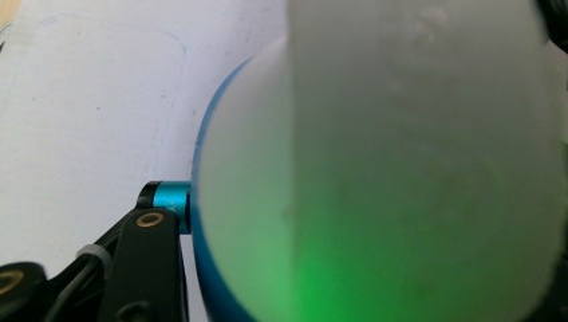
### Tell me the distance from the viewpoint to the surface at column 74, row 168. A rough figure will do.
About 30 cm

### What's the as-the-crow-flies distance from the surface at column 157, row 15 to the surface at column 111, row 180? A rough figure will do.
About 20 cm

### i need the depth for the surface at column 111, row 180
A rough figure will do.
About 30 cm

### Distance of the surface at column 102, row 158 from the lens? A rough figure will do.
About 31 cm

### Distance of the surface at column 180, row 20 from the lens? A rough figure will do.
About 33 cm

